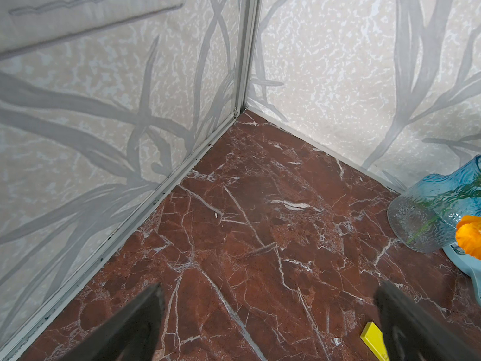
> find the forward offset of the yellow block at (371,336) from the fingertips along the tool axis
13.6 centimetres forward.
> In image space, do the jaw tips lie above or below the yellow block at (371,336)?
The jaw tips appear above the yellow block at (371,336) in the picture.
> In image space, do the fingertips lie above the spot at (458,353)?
Yes.
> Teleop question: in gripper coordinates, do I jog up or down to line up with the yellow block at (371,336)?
It's down.
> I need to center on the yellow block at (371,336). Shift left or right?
Right, I think.
